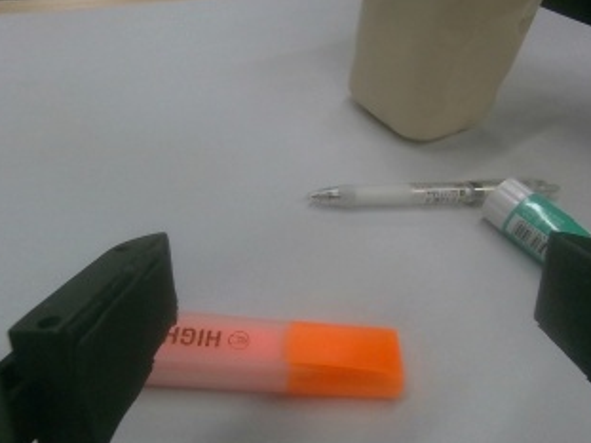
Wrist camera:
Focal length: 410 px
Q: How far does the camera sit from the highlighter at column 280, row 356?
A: ~0.139 m.
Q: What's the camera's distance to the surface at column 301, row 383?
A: ~0.138 m.
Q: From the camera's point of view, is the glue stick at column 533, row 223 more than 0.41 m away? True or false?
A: False.
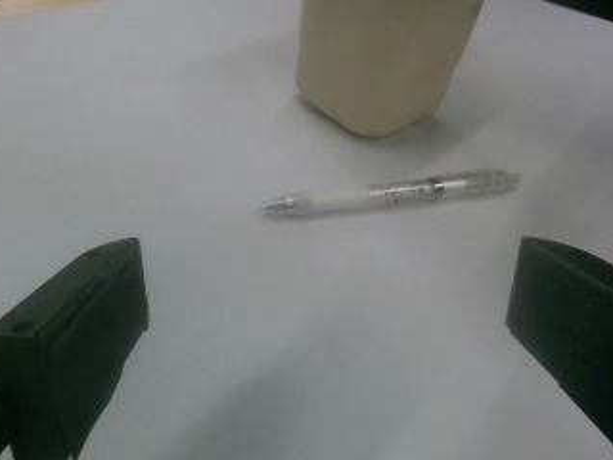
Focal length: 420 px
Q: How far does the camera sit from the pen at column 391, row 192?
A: ~0.218 m.
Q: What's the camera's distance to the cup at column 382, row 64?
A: ~0.219 m.
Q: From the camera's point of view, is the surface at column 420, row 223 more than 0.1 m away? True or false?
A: True.
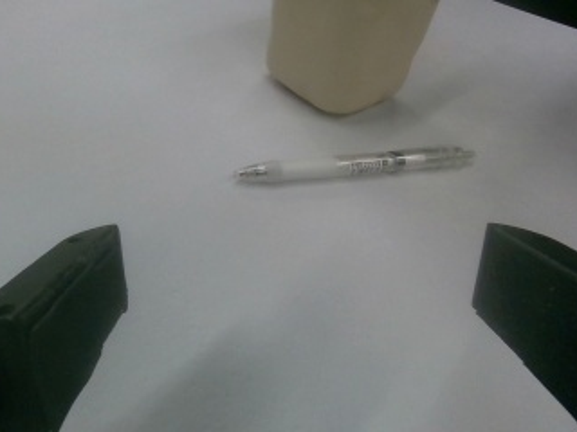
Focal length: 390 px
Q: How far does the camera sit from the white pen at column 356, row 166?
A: ~0.219 m.
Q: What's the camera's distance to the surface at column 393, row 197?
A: ~0.218 m.
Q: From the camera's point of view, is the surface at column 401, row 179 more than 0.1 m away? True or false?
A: True.
